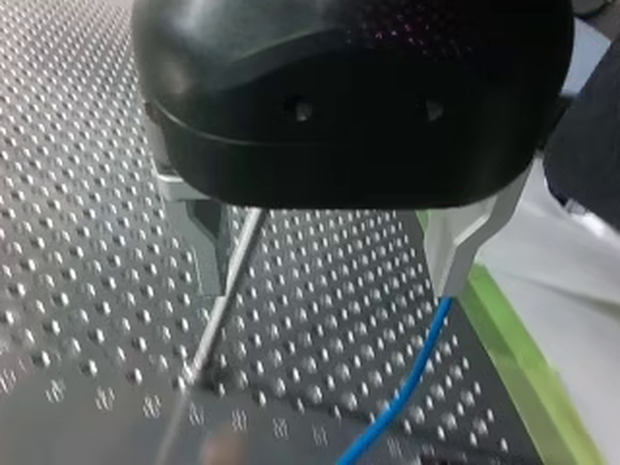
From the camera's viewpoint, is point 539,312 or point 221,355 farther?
point 539,312

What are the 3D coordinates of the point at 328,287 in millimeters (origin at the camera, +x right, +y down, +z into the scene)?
(12, 36, 384)

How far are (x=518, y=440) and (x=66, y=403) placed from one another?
0.785 feet

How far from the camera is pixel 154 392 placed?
259mm

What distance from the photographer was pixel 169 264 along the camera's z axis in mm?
343

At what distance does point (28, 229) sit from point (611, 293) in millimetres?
512

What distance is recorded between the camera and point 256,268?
371 mm

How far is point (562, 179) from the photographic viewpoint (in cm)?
87.1

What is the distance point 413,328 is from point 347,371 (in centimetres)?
7.5

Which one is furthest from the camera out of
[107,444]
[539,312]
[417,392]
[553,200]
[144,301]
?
[553,200]

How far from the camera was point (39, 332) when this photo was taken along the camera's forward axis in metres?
0.262

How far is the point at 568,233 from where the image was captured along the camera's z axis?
28.54 inches

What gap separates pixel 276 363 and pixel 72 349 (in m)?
0.102

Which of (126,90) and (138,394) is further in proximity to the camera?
(126,90)

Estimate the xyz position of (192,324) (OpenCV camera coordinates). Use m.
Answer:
(-0.061, 0.048, 0.305)

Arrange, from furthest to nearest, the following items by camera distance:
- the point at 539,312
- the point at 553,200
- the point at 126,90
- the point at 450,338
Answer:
the point at 553,200, the point at 126,90, the point at 539,312, the point at 450,338

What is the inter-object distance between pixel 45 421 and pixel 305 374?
0.129m

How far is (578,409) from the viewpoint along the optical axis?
379 mm

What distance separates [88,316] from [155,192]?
0.448ft

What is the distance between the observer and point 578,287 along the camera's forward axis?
0.550 metres

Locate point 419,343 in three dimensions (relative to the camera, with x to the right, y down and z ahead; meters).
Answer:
(0.069, 0.071, 0.373)

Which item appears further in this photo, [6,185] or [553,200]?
[553,200]

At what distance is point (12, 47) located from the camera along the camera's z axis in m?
0.508
